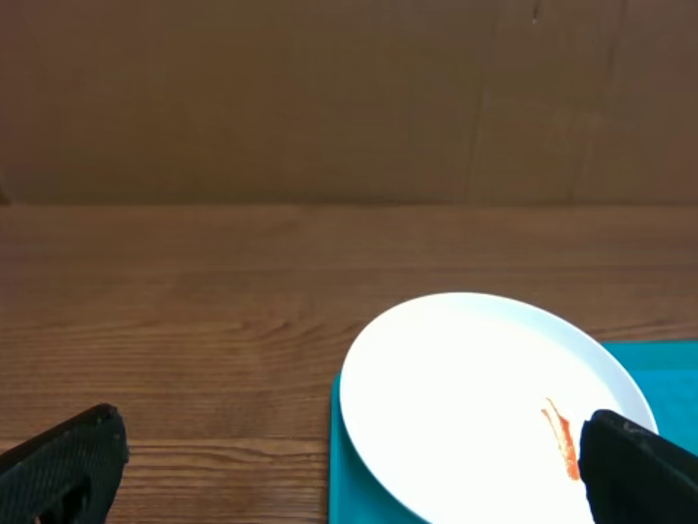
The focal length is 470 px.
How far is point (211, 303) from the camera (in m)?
0.420
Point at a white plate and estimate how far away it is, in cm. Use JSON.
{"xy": [460, 361], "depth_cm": 33.8}
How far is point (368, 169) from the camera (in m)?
0.598
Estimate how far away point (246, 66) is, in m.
0.533
